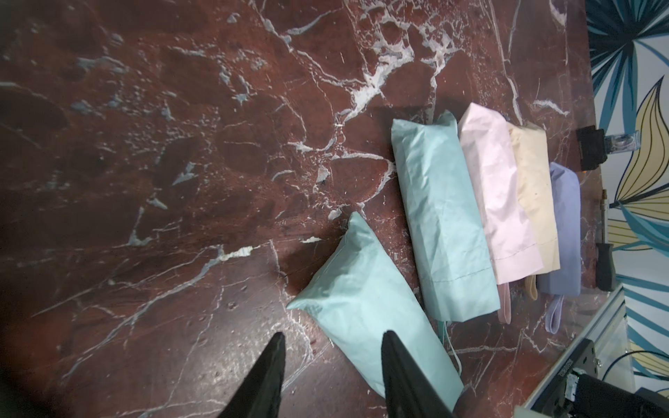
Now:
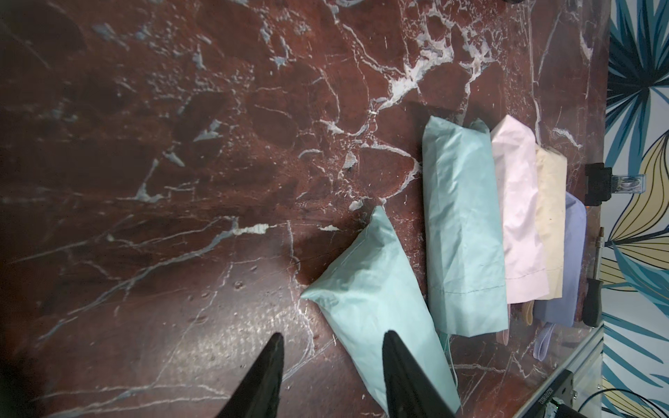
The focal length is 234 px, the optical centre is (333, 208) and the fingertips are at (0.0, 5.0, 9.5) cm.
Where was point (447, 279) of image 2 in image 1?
[434, 270]
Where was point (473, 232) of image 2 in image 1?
[451, 221]
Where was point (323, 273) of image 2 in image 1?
[309, 283]
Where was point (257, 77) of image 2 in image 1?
[222, 116]
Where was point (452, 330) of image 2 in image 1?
[446, 317]
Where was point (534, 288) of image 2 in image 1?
[527, 265]
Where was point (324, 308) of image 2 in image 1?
[312, 315]
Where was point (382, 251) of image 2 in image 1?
[359, 254]
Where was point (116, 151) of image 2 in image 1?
[105, 207]
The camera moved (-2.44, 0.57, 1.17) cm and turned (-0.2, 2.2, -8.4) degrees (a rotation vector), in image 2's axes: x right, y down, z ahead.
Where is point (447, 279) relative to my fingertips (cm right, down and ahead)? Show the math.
In image 1: (434, 270)
Lens distortion: small
Without the rotation = (434, 270) rotated by (0.2, -2.2, 8.4) degrees = (414, 281)
Parallax in x = 414 − 447 = -33 px
Pixels from centre = 414 − 333 = 81 px
Depth = (focal length × move right − pixels from centre × move ahead) / parallax = (234 × (-2.44) − 81 × 1.17) / (-33) = (-570.96 − 94.77) / (-33) = -665.73 / (-33) = 20.2 cm
Right of the camera ≈ 9.8 cm
Down from the camera ≈ 5.8 cm
Offset = (right, down, depth) − fingertips = (9.8, 5.8, 20.2) − (0.0, 5.0, 9.5) = (9.8, 0.8, 10.7) cm
Between the fingers? no
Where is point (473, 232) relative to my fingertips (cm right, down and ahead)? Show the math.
In image 1: (451, 221)
Lens distortion: small
Without the rotation = (451, 221) rotated by (0.2, -2.2, 8.4) degrees = (437, 236)
Parallax in x = 437 − 473 = -36 px
Pixels from centre = 437 − 333 = 104 px
Depth = (focal length × move right − pixels from centre × move ahead) / parallax = (234 × (-2.44) − 104 × 1.17) / (-36) = (-570.96 − 121.68) / (-36) = -692.64 / (-36) = 19.2 cm
Right of the camera = (x − centre x) × depth / focal length = (473 − 333) × 19.2 / 234 = 11.5 cm
Down from the camera = (y − centre y) × depth / focal length = (232 − 208) × 19.2 / 234 = 2.0 cm
Offset = (right, down, depth) − fingertips = (11.5, 2.0, 19.2) − (0.0, 5.0, 9.5) = (11.5, -3.0, 9.7) cm
Between the fingers? no
